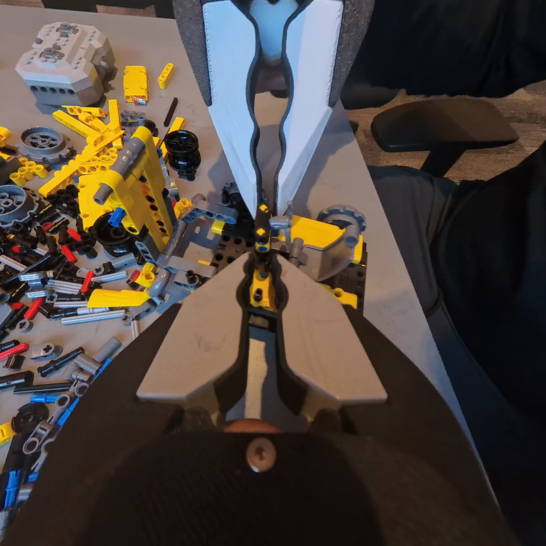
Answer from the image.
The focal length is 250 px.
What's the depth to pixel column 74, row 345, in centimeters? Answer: ~15.8 centimeters
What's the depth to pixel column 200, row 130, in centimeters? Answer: ~26.9 centimeters
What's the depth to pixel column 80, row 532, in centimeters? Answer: ~3.8 centimeters
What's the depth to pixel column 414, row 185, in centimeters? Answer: ~39.9 centimeters
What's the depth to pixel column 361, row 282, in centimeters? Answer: ~16.9 centimeters
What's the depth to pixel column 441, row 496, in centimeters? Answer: ~4.5 centimeters
